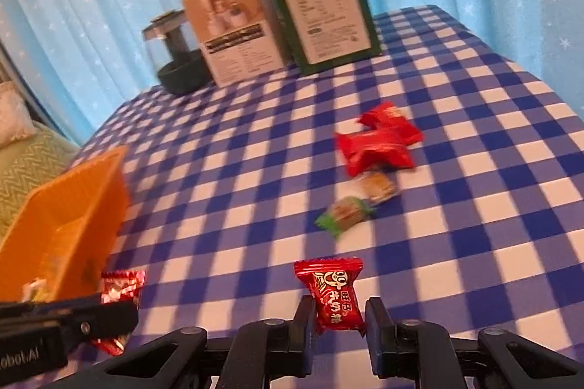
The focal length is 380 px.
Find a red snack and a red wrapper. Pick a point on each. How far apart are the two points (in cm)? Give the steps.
Red snack: at (329, 279), depth ~ 14.8 cm
Red wrapper: at (365, 149), depth ~ 32.1 cm
Difference in the image plane ~ 8.6 cm
Depth difference = 32.1 - 14.8 = 17.3 cm
Straight-line distance = sqrt(difference in the image plane**2 + depth difference**2) = sqrt(8.6**2 + 17.3**2) = 19.3 cm
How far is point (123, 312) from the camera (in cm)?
17.9
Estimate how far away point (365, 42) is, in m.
0.516
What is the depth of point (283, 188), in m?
0.365
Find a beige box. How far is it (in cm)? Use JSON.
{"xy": [230, 13], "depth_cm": 54.6}
